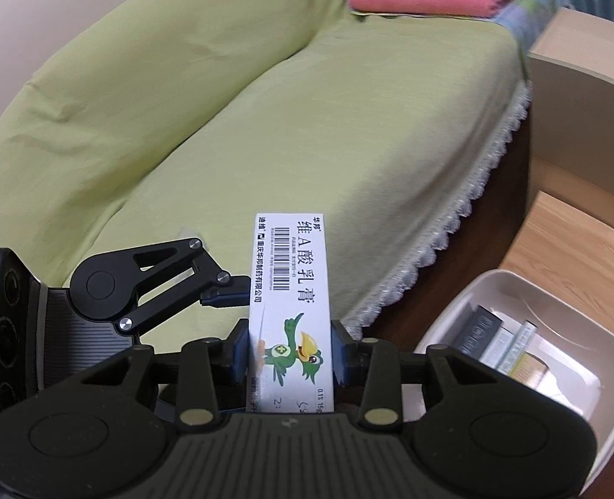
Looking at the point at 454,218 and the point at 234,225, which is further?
the point at 454,218

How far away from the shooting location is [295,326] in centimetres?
12.5

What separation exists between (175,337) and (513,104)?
907mm

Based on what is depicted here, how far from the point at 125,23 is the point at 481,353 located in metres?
1.017

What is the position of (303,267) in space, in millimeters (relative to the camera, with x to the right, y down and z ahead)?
(-2, 8, 141)

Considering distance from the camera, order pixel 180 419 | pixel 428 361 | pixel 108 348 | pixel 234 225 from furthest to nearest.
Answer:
pixel 234 225
pixel 108 348
pixel 428 361
pixel 180 419

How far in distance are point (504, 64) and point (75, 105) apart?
1.040m

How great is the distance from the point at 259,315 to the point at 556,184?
59.6cm

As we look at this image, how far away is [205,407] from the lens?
0.060 m

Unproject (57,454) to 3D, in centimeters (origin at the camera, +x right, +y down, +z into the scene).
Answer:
(-4.4, 3.7, 3.4)

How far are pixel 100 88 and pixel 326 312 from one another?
2.729 ft

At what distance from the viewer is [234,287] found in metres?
0.196

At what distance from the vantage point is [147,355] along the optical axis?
0.080 meters

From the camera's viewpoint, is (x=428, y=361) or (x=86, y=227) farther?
(x=86, y=227)

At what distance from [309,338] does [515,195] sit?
86.9 centimetres

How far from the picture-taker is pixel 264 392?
0.110 meters

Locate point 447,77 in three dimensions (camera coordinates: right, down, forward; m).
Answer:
(0.263, -0.316, 0.480)

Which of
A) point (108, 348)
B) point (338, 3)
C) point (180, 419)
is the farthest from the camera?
point (338, 3)

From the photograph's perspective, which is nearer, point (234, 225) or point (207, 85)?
point (234, 225)

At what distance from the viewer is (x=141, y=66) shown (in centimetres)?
64.0

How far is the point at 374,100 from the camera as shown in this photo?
502 mm

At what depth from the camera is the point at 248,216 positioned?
47.7 centimetres

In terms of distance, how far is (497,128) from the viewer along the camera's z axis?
2.072 feet
